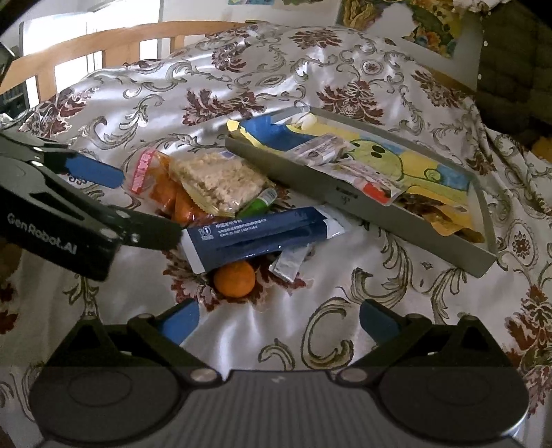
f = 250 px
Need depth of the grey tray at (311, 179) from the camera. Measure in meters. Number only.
0.272

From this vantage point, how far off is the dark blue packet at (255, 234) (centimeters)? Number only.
22.0

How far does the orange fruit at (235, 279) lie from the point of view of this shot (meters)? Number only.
0.198

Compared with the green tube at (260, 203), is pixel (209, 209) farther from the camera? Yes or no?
No.

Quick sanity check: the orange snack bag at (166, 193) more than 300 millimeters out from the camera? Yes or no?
No.

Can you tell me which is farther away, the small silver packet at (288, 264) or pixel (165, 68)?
pixel (165, 68)

